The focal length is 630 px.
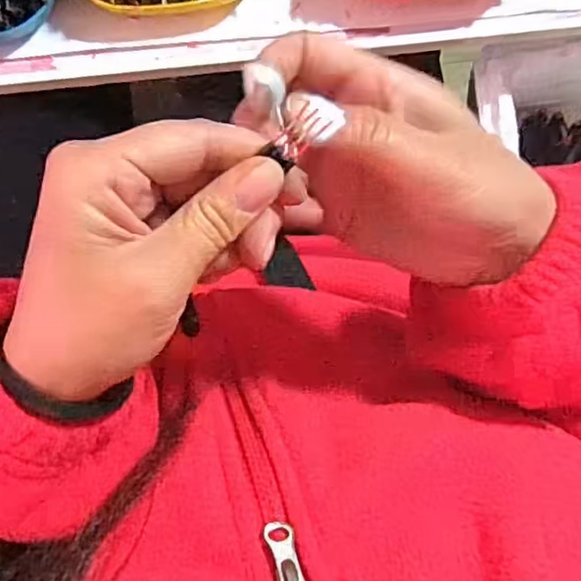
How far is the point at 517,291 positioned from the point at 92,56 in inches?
11.51

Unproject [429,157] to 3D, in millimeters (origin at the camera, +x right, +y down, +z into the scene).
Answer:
(48, -48, 227)

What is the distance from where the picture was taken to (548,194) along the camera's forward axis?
26.3cm

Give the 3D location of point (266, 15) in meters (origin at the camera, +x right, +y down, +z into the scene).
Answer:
(-0.017, -0.183, 0.405)

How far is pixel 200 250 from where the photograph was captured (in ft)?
0.67

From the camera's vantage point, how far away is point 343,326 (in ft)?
1.23

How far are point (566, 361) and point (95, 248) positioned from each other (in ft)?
0.59

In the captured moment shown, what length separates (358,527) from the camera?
238 millimetres

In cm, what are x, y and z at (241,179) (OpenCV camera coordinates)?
(-1.7, -3.8, 20.9)

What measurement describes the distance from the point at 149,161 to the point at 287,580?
149mm

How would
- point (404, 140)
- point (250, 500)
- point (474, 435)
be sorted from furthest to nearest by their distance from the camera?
point (474, 435) → point (250, 500) → point (404, 140)

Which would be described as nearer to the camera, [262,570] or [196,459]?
[262,570]

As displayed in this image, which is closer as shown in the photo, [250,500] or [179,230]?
[179,230]

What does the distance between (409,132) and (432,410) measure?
0.449ft

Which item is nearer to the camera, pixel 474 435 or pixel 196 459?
pixel 196 459

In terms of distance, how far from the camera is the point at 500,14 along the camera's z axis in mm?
429

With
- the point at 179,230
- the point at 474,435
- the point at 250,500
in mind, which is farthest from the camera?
the point at 474,435

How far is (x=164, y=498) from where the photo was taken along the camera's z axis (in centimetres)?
24.3

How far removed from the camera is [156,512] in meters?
0.24

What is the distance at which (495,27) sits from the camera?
0.43 meters

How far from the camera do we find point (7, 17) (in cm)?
35.3

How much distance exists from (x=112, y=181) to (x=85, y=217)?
14 mm
